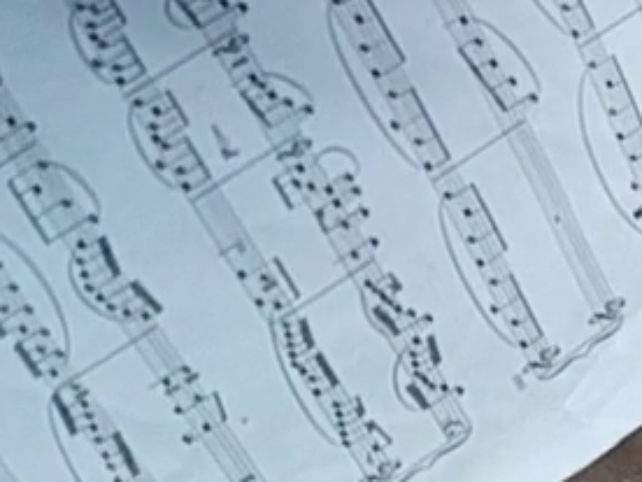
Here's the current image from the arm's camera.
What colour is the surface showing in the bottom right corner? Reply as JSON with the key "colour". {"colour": "brown"}
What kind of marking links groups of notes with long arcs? Curved slur lines
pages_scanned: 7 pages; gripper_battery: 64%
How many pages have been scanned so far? 7 pages
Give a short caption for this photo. Close-up of tilted sheet music
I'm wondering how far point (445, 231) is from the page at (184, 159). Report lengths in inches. 2.3 inches
